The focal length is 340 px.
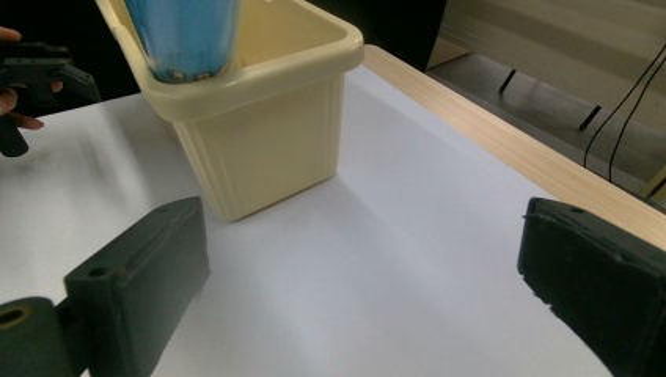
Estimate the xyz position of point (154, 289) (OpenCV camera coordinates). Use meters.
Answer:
(-0.036, 0.020, 0.068)

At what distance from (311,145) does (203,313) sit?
168mm

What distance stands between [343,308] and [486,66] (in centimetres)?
203.4

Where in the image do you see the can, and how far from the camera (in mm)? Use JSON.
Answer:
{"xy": [184, 36], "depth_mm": 186}

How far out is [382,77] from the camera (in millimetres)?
573

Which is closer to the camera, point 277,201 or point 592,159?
point 277,201

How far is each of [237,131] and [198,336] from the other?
0.520 feet

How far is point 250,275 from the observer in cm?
29.3

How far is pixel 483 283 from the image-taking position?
0.287 m

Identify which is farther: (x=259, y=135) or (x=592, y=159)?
(x=592, y=159)

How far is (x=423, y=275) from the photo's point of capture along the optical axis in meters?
0.292

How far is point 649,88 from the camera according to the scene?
3.562 feet

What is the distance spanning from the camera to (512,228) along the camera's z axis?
1.076 feet

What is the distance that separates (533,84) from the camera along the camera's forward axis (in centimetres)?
180.5

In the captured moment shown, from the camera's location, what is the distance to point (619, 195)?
388mm

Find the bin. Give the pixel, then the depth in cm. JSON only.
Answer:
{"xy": [259, 148], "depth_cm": 28.0}

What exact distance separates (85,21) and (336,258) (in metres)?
0.610

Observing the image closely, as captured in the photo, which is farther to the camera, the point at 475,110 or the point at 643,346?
the point at 475,110

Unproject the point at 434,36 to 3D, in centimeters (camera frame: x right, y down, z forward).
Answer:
(38.4, -57.0, 126.9)
